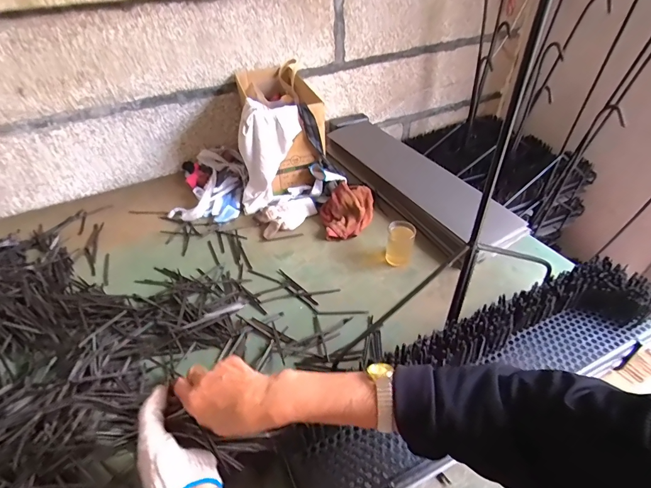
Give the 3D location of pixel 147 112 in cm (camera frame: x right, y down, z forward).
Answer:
(-48.9, -36.0, 99.7)

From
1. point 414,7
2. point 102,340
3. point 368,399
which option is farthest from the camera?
point 414,7

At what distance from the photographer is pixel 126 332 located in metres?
0.66

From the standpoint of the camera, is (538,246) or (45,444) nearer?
(45,444)

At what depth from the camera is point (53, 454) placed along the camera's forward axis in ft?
1.62

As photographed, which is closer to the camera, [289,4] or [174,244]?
[174,244]

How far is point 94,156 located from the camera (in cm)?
99.5

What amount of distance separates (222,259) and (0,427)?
0.44 meters

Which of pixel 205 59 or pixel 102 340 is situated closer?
pixel 102 340

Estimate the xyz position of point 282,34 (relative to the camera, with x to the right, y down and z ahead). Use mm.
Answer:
(-126, -607, 1051)

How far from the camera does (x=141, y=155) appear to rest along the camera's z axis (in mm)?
1058

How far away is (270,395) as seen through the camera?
0.36 meters

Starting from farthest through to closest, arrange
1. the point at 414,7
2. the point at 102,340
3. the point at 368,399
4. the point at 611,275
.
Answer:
the point at 414,7, the point at 102,340, the point at 611,275, the point at 368,399

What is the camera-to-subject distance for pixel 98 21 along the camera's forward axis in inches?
33.03

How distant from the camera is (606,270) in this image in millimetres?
566

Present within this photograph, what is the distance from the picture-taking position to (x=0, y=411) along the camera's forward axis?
525 millimetres

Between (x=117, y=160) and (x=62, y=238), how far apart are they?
28.2cm

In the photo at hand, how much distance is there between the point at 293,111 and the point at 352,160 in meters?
0.28

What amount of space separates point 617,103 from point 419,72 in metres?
0.75

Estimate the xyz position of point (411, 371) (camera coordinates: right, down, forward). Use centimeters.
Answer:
(8.4, 12.6, 35.8)

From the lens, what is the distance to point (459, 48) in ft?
4.27

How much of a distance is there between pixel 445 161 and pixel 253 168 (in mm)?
961

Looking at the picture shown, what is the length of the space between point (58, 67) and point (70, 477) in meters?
0.86
